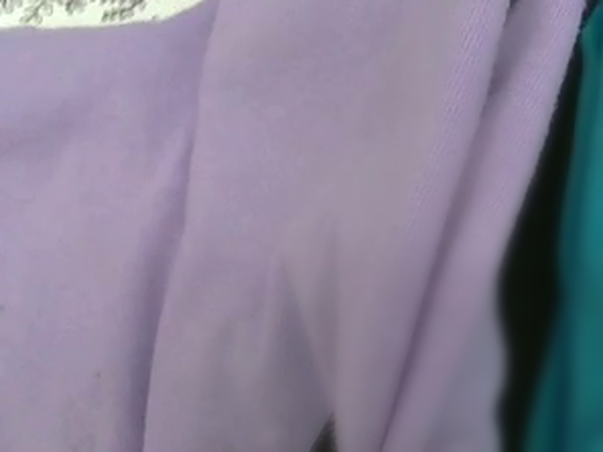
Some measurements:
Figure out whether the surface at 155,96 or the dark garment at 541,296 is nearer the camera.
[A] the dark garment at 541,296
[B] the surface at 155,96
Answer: A
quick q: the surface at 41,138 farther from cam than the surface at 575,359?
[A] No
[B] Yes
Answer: B
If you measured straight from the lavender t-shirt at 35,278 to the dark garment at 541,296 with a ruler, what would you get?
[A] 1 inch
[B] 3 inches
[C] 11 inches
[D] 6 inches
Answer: D
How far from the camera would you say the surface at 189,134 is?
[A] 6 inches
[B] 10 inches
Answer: B
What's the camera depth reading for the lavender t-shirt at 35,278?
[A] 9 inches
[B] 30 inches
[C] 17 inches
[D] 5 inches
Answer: A
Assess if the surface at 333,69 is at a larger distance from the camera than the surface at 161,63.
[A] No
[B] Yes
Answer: A
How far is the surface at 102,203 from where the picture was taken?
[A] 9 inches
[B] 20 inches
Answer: A
